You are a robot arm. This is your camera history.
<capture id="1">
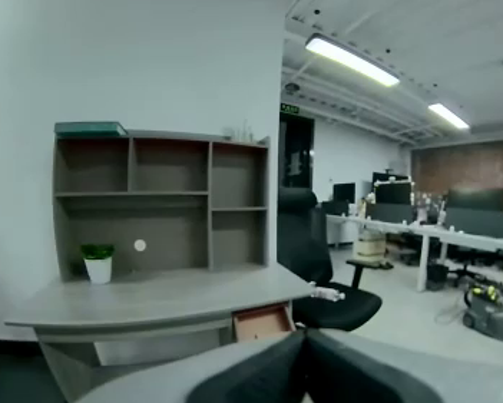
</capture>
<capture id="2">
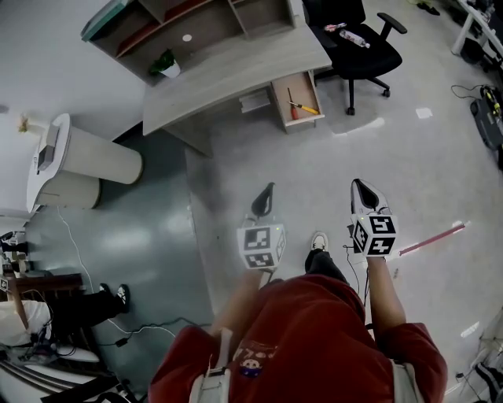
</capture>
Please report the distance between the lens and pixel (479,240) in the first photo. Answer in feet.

The depth is 4.0 ft.

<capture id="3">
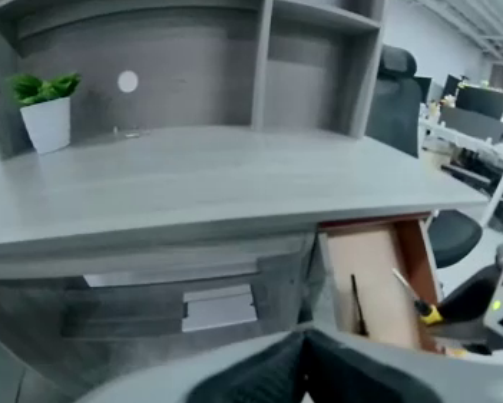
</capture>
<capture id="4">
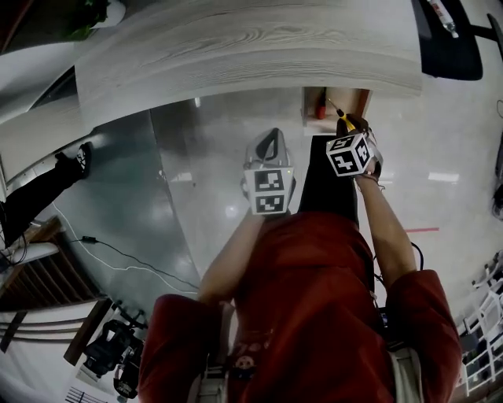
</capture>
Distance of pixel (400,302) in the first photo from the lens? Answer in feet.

Approximately 5.6 ft.

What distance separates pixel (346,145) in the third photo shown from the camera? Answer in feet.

Somewhere near 1.4 ft.

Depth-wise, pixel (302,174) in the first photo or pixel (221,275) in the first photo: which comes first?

Pixel (221,275) in the first photo is in front.

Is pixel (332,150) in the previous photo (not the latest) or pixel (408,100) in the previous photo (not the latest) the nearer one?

It looks like pixel (332,150) in the previous photo (not the latest) is nearer.

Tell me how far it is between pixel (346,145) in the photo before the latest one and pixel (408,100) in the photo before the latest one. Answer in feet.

It's about 2.6 ft.

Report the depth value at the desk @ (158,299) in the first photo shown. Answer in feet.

Estimated at 2.1 ft.

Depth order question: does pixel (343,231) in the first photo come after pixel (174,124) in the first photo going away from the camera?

Yes

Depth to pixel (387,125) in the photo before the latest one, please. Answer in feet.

Maybe 2.7 ft.

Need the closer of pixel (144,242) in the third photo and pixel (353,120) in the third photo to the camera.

Looks like pixel (144,242) in the third photo.

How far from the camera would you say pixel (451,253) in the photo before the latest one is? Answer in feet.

I'd estimate 1.7 ft.

